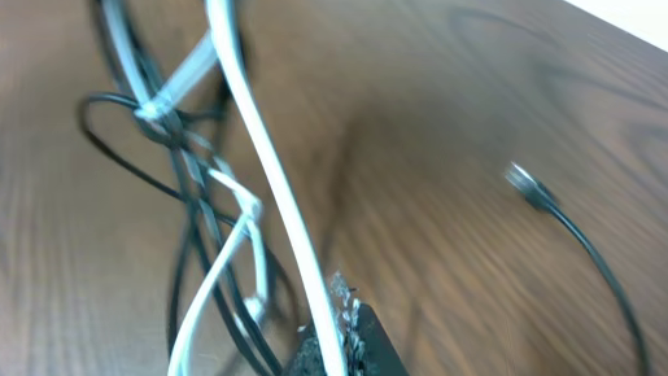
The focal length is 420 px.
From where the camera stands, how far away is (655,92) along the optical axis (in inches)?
12.79

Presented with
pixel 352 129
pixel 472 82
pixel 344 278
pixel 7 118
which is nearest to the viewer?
pixel 344 278

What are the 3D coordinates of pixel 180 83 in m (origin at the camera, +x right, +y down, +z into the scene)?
(-0.139, -0.095, 0.383)

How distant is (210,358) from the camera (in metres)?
0.228

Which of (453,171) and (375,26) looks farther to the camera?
(375,26)

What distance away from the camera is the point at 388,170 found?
299 mm

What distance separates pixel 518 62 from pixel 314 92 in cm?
17.6

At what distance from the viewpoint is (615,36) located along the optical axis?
1.219 feet

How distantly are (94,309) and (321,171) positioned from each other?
16.9 centimetres

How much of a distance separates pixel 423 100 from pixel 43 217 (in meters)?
0.299

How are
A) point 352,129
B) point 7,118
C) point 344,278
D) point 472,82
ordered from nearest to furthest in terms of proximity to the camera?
point 344,278, point 352,129, point 472,82, point 7,118

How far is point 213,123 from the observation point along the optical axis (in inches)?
13.64

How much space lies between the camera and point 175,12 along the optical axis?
46.5 cm

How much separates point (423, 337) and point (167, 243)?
0.172m

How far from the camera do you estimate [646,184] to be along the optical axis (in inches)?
10.74

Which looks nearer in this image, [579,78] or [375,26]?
[579,78]

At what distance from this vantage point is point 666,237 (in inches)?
9.77

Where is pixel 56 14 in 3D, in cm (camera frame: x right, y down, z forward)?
(-32.1, -20.0, 48.6)

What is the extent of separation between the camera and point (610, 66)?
0.348 m

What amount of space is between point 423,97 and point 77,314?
288 millimetres

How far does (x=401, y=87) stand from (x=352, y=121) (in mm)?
57

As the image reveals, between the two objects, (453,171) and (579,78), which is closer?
(453,171)

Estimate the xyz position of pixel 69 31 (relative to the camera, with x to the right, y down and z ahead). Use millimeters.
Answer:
(-290, -171, 460)
